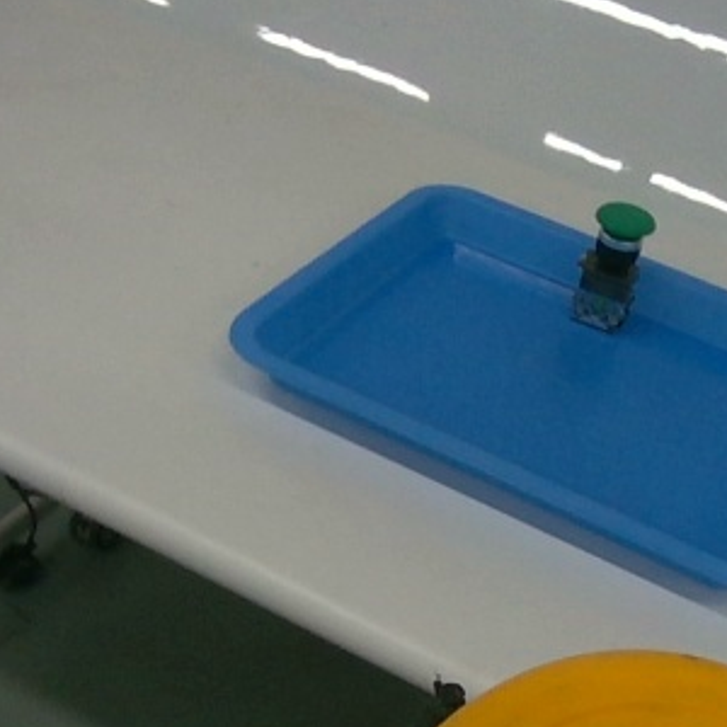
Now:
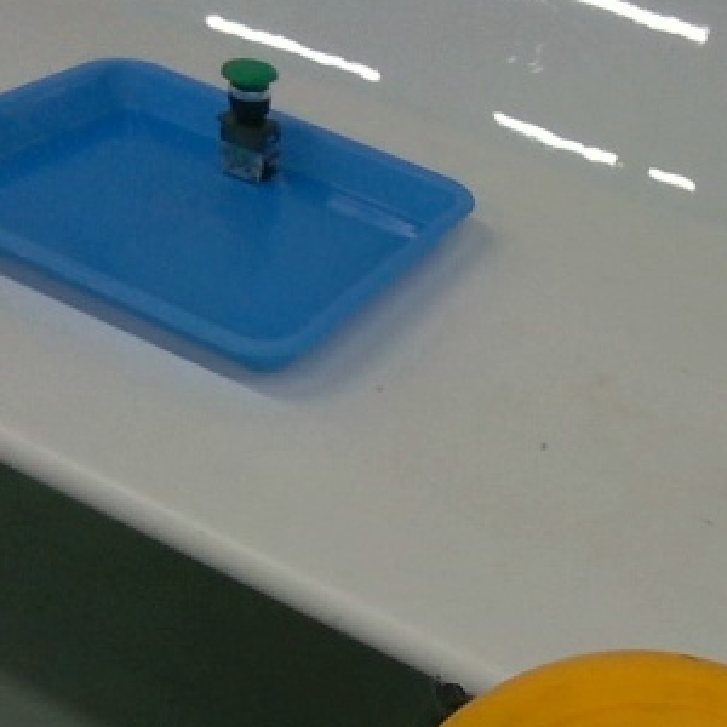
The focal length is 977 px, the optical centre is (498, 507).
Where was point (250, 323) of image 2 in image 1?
[683, 523]
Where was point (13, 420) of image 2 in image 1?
[492, 670]
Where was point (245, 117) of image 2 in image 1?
[610, 265]
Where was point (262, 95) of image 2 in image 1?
[637, 245]
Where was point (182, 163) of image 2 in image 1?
[532, 310]
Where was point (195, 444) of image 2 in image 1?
hidden
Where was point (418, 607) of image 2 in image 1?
out of view
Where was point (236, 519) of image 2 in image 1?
out of view
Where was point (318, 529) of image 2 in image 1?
out of view
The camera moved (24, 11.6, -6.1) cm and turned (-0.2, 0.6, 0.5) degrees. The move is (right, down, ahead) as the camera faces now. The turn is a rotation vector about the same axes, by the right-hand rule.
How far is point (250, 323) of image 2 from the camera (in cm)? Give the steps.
In image 1: (683, 523)
Lens distortion: small
Corrected for the turn = (683, 523) rotated by (0.2, -0.6, -0.5) degrees = (673, 518)
Parallax in x = 673 - 250 = 423 px
Pixels from centre = 673 - 498 = 175 px
Depth = (focal length × move right - pixels from centre × move ahead) / parallax = (977 × 24 - 175 × (-6.1)) / 423 = (23448 - (-1067.5)) / 423 = 24515.5 / 423 = 58.0 cm
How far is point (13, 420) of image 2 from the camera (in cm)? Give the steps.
In image 1: (492, 670)
Lens distortion: small
Corrected for the turn = (492, 670) rotated by (0.2, -0.6, -0.5) degrees = (483, 667)
Parallax in x = 483 - 13 = 470 px
Pixels from centre = 483 - 498 = -15 px
Depth = (focal length × move right - pixels from centre × move ahead) / parallax = (977 × 24 - (-15) × (-6.1)) / 470 = (23448 - 91.5) / 470 = 23356.5 / 470 = 49.7 cm
